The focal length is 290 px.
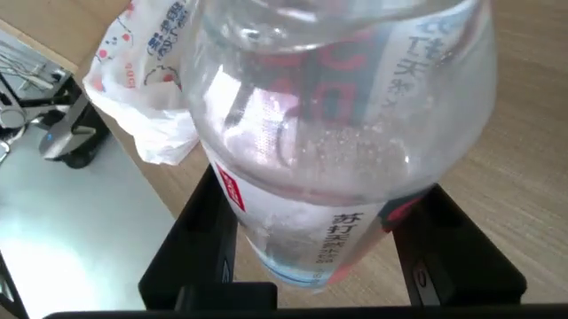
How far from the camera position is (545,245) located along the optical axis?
0.233 m

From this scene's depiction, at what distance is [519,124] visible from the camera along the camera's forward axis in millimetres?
275

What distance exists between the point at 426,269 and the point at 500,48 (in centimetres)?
33.7

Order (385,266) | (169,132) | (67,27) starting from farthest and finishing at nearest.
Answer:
(67,27) → (169,132) → (385,266)

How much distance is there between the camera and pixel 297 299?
0.938 feet

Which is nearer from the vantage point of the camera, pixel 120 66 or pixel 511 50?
pixel 511 50

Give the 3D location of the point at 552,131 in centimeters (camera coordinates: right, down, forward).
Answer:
(24.6, -2.5, 26.2)

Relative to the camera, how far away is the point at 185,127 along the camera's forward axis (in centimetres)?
36.5

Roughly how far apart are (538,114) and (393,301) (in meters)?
0.222

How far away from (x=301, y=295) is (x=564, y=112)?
0.300m

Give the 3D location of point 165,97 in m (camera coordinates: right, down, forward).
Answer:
(-0.187, -0.099, 0.457)

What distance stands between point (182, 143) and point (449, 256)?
39.0 centimetres

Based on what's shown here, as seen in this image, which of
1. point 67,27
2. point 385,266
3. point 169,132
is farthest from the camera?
point 67,27

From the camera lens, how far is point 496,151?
274 millimetres

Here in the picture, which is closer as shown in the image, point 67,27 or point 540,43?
point 540,43

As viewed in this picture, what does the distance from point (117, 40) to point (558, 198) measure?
1.883 ft

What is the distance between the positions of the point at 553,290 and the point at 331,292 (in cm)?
16.9

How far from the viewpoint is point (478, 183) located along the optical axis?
269 mm

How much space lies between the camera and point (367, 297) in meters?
0.254

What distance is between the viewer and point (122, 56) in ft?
1.483

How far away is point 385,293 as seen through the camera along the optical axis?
250mm

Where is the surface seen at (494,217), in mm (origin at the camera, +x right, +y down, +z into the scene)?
(187, 52, 254)

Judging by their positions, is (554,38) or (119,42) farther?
(119,42)
